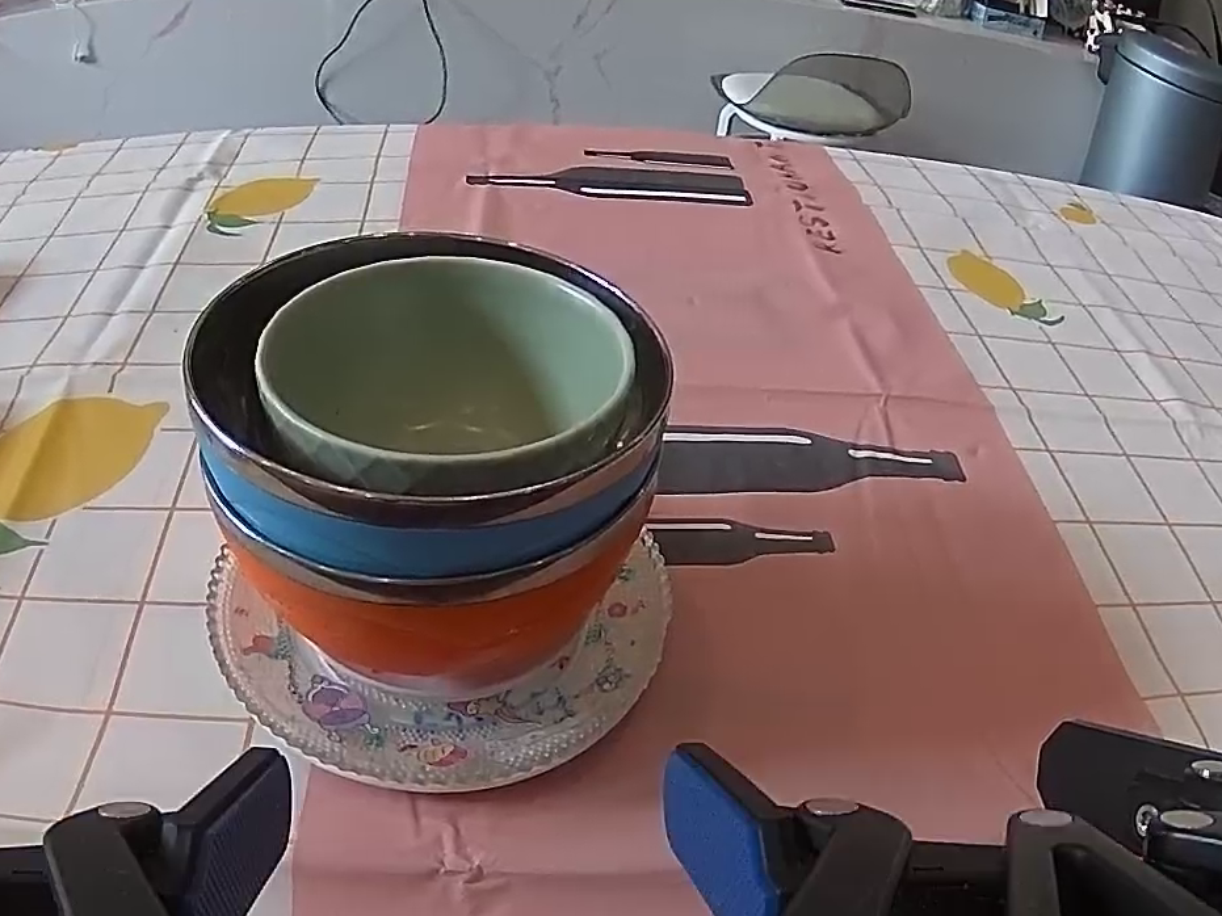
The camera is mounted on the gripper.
camera frame: the location of the blue steel-lined bowl @ <351, 529> relative to the green bowl @ <431, 375>, as left/right, up/down, forward/back distances? Give it in metres.
left 0.015 meters, then down 0.044 meters, then back 0.063 meters

Does the blue steel-lined bowl @ <351, 529> measure narrower than 0.074 meters?
no

Going by the picture alone, is the orange bowl @ <467, 648> up or down from the green bowl @ <431, 375>? One word.
down

